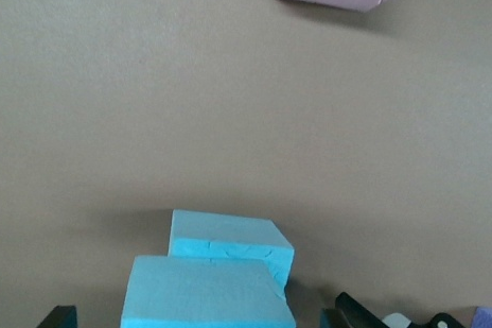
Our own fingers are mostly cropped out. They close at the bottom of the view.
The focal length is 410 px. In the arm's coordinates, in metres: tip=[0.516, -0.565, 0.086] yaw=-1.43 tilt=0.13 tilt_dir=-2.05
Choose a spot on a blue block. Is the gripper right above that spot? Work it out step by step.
Blue block: at (199, 234)
Where the gripper would land: (200, 317)
Offset right in the image ≈ 0.002 m
Offset up in the image ≈ 0.022 m
Image right, in the arm's axes = (cos(yaw), sin(yaw)) = (cos(-1.43), sin(-1.43)) = (0.140, -0.990)
Image up, in the arm's axes = (-sin(yaw), cos(yaw)) = (0.990, 0.140)
Move = offset right * image right + offset up * image up = 0.002 * (0.140, -0.990) + 0.022 * (0.990, 0.140) = (0.022, 0.001) m
Target = tip + move = (0.516, -0.565) + (0.022, 0.001) = (0.538, -0.564) m
Length of the move = sqrt(0.022^2 + 0.001^2) = 0.022 m
Lined up (within 0.02 m)? 0.022 >= 0.02, so no
